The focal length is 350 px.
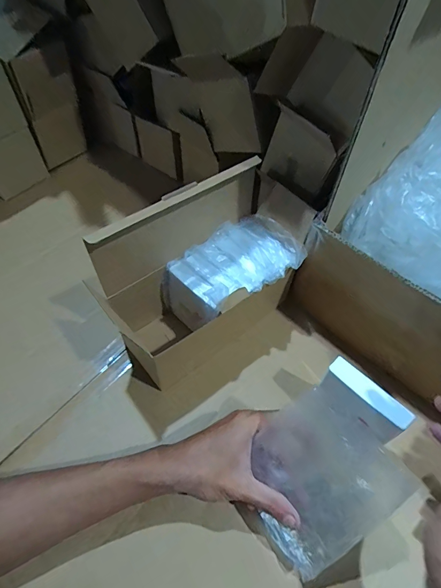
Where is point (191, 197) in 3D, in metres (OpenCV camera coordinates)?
(-0.029, -0.098, 0.358)

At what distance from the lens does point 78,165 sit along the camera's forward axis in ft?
2.06

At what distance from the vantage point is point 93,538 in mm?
332

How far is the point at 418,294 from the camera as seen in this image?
350 millimetres

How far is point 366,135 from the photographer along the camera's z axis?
37.2 cm

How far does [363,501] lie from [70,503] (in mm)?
250

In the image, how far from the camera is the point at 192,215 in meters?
0.39

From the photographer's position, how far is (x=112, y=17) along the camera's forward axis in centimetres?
57.6

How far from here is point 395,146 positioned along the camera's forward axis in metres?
0.39

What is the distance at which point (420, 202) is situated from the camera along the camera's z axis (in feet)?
1.20

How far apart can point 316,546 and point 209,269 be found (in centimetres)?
28.7

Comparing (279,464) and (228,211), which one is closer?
(279,464)

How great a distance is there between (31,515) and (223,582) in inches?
7.23

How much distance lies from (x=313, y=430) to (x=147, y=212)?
25.4 cm

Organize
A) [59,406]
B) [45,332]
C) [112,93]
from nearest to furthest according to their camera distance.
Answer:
[59,406] → [45,332] → [112,93]

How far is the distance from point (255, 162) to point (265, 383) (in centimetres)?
25.8

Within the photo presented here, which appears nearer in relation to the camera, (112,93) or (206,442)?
(206,442)

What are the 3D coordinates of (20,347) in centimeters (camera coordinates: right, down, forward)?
(-25.8, 6.9, 45.5)

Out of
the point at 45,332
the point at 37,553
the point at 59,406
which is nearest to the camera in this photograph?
the point at 37,553

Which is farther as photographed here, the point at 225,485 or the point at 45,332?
the point at 45,332

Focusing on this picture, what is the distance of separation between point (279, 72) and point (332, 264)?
0.688 feet

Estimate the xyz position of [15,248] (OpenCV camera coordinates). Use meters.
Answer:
(-0.304, -0.068, 0.524)

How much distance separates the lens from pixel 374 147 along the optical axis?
37.9cm
